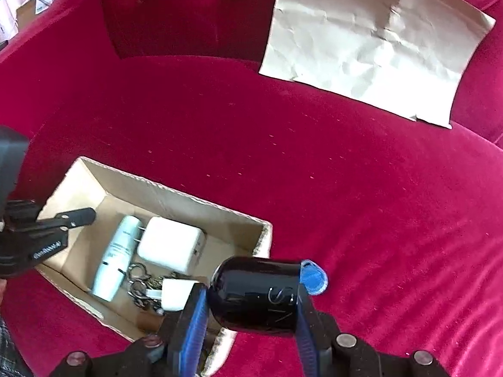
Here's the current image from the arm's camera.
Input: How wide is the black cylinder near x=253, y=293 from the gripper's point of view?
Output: I'd say 0.038 meters.
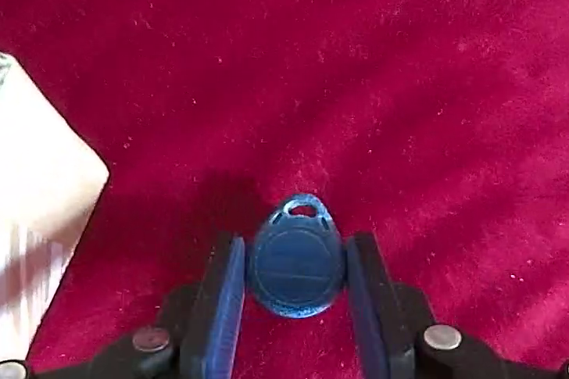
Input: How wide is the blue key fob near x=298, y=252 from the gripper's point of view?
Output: I'd say 0.025 meters.
